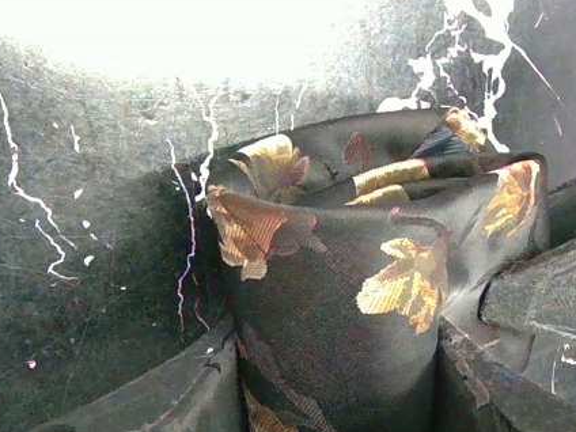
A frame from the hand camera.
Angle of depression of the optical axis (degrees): 62
